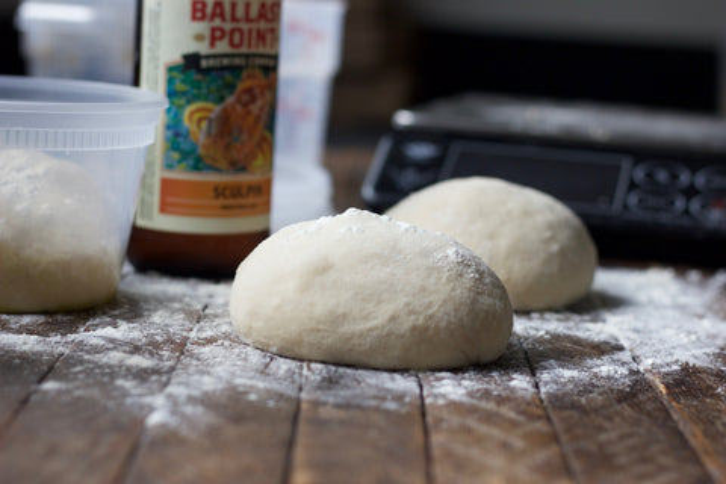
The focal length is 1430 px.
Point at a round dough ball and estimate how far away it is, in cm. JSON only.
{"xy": [369, 297], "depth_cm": 49.4}
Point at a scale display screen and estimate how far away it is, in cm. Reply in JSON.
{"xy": [548, 171], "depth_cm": 70.1}
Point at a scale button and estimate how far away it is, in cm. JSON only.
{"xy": [657, 201], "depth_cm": 67.7}
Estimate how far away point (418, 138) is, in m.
0.73
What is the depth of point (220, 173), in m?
0.57
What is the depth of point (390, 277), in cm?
49.8
